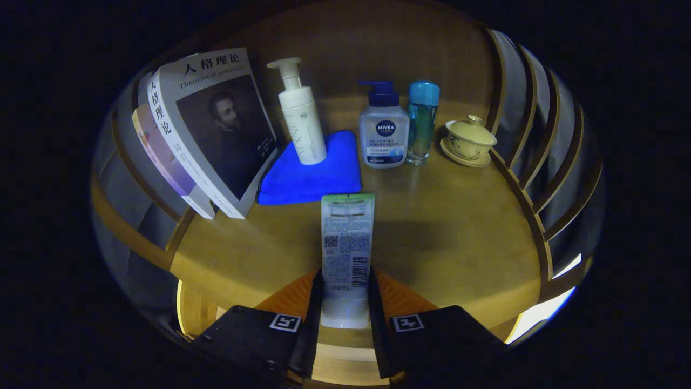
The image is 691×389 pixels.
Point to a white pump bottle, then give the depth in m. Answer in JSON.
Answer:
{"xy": [300, 116], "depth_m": 0.179}

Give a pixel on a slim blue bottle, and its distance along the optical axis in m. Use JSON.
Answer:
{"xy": [421, 122], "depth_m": 0.174}

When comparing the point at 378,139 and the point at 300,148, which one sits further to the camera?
the point at 300,148

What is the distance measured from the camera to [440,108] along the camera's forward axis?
0.23 m

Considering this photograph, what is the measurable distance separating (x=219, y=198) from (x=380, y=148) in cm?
20.9

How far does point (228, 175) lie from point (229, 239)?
9.3 cm

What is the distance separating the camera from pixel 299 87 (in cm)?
15.5

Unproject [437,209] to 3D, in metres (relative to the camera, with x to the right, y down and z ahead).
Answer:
(0.099, 0.011, 0.184)

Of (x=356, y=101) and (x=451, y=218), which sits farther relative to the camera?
(x=356, y=101)

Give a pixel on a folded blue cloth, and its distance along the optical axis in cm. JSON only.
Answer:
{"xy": [318, 175], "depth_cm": 20.9}

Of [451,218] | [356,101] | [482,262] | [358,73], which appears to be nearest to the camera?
[482,262]

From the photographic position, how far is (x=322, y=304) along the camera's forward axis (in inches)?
4.29

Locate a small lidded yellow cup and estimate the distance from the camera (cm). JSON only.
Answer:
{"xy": [468, 139], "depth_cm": 18.1}

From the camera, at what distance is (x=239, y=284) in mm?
147

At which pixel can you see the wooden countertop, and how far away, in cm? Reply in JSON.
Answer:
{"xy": [459, 237], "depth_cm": 15.7}

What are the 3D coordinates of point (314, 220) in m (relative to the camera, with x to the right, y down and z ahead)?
(-0.040, 0.024, 0.195)

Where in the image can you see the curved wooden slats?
[528,124]

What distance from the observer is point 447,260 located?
14.4 cm

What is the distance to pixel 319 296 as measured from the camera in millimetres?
105

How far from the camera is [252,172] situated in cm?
21.8

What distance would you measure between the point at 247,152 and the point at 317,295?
21.5 centimetres

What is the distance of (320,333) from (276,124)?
1.163ft

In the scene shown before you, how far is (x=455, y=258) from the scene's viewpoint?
0.14 m
